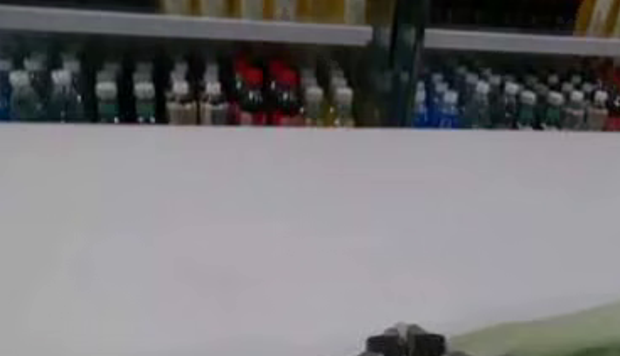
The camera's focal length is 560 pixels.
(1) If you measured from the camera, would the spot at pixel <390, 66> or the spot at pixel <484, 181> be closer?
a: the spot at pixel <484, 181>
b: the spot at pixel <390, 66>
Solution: a
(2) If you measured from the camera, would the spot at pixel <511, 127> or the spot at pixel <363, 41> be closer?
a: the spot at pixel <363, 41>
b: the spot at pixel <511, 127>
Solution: a
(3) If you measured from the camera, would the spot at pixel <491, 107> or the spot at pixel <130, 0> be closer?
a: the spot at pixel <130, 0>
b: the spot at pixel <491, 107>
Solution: a
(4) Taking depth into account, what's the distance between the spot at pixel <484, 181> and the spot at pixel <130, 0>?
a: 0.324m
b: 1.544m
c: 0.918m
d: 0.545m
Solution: c
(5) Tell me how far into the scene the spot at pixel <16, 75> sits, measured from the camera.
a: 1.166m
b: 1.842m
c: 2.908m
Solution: a
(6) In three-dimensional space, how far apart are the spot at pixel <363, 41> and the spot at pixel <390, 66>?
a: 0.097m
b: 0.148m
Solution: a
